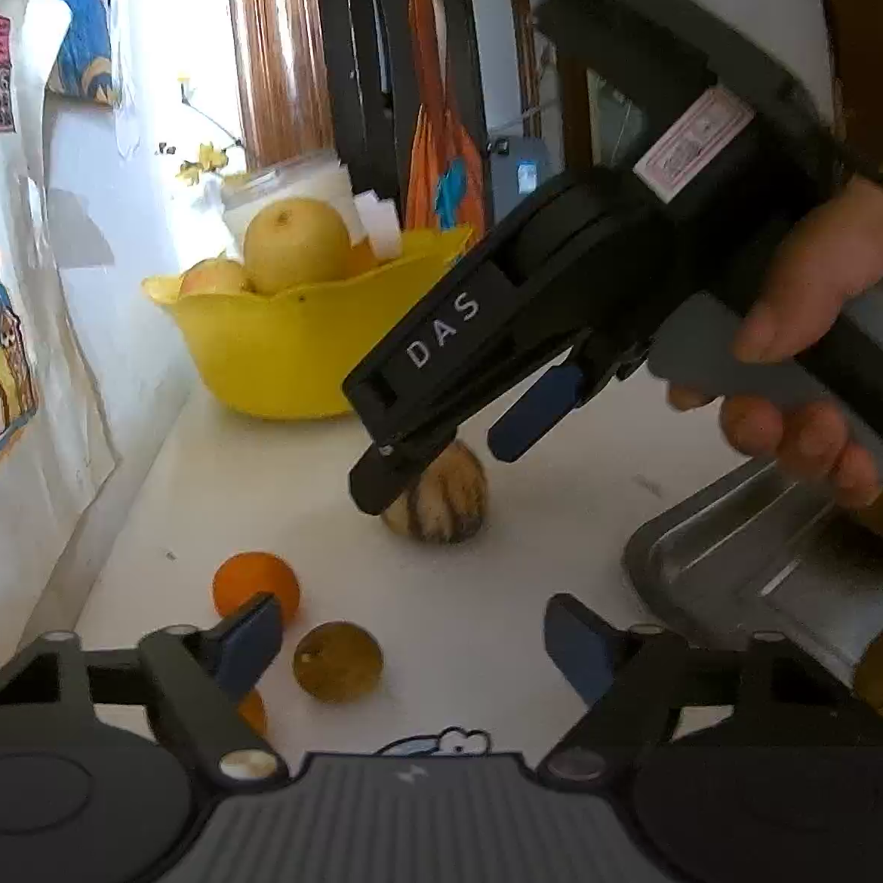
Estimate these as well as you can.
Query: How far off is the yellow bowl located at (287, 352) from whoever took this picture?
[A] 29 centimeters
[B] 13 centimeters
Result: A
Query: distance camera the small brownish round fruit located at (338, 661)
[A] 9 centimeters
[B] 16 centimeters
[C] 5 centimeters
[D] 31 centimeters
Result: B
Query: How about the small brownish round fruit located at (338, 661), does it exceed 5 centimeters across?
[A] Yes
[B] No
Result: B
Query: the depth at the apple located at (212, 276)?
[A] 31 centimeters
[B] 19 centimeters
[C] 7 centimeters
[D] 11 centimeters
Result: A
